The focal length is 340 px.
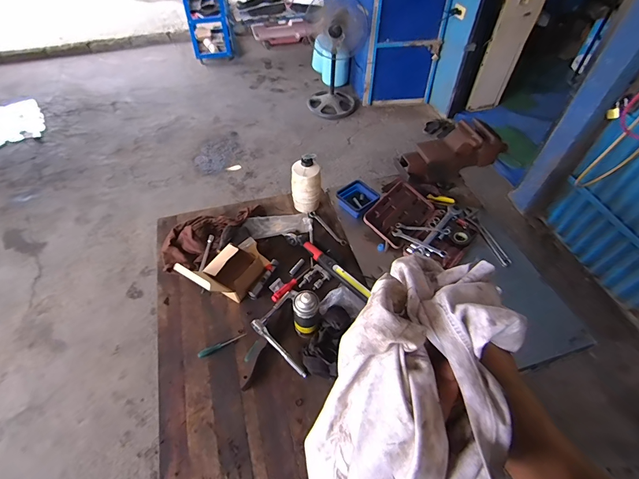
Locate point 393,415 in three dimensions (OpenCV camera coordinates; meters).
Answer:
(0.057, 0.136, 0.262)

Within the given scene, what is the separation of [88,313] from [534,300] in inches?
76.44

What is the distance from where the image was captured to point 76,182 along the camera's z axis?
2.182m

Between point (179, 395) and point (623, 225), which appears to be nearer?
point (179, 395)

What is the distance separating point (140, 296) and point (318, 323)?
4.190ft

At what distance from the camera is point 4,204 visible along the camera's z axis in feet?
6.840

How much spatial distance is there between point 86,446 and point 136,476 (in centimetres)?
24.9

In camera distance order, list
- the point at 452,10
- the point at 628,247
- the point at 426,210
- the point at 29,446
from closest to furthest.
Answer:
the point at 426,210 < the point at 29,446 < the point at 628,247 < the point at 452,10

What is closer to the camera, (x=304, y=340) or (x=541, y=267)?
(x=304, y=340)

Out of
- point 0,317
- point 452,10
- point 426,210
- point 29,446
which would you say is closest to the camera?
point 426,210

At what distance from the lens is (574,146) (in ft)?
5.298

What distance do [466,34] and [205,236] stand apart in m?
2.179

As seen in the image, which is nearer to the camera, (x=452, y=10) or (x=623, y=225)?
(x=623, y=225)

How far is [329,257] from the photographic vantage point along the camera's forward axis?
1.023 metres

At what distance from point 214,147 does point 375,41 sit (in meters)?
1.344

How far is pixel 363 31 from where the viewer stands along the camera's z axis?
7.689ft

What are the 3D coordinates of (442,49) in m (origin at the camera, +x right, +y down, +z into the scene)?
(0.860, -1.328, 2.371)

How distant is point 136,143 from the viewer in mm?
2434

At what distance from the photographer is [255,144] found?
95.05 inches

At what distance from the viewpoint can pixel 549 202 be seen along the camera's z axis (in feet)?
5.951

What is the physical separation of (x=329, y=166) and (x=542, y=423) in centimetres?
219.5

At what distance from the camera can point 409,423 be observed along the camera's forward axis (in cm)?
25.6

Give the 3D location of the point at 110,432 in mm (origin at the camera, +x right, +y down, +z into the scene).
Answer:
(-857, 793, 1396)
